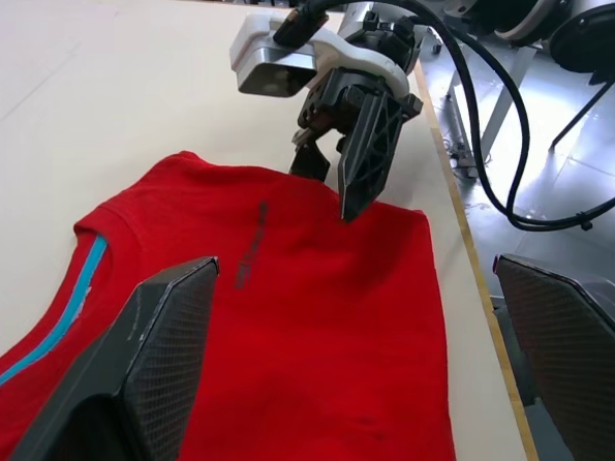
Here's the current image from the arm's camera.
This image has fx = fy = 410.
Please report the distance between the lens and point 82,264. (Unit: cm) 25.4
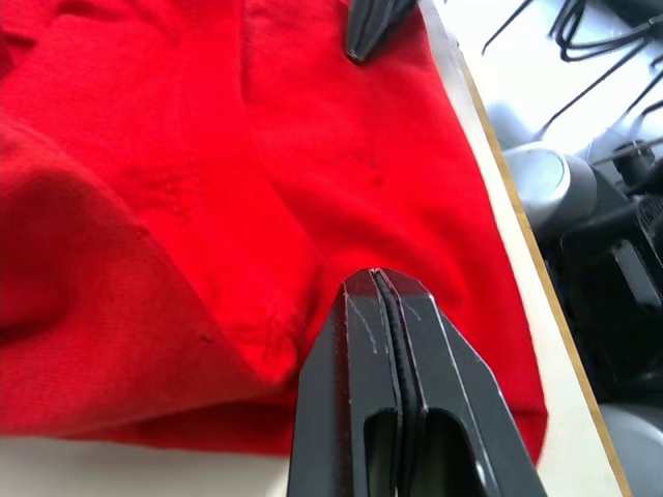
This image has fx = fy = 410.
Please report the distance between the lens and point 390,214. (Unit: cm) 12.0
